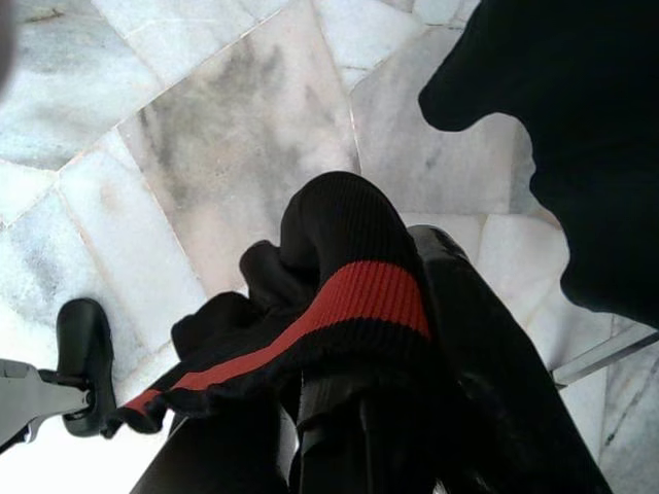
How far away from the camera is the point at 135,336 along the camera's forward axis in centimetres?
61.1

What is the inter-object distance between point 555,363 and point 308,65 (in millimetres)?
626

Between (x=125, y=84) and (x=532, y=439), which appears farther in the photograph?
(x=125, y=84)

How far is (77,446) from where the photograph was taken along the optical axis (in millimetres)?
599

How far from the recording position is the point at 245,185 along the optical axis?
636 millimetres

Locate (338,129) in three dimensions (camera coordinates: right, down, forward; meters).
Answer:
(0.010, -0.180, 0.655)

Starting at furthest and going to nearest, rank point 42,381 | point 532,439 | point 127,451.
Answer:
point 127,451 > point 42,381 > point 532,439

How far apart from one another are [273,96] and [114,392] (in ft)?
1.649

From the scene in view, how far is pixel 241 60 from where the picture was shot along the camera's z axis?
2.119 ft

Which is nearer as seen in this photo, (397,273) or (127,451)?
(397,273)

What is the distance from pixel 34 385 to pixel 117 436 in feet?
0.650

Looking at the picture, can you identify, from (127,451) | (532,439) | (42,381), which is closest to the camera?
(532,439)

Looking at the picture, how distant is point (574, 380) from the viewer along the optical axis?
0.628 metres

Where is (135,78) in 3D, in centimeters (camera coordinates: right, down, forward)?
(-30.0, -25.2, 63.0)

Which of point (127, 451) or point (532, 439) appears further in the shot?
point (127, 451)

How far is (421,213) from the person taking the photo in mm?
662

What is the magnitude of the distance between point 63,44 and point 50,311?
1.310 ft

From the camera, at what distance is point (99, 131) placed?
622 mm

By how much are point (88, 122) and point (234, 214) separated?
258 mm

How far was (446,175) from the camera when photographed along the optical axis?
66.8cm

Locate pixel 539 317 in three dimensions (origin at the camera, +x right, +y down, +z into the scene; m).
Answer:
(0.338, 0.120, 0.681)

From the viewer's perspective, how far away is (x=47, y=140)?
61.5 cm

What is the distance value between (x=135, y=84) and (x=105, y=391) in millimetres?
451
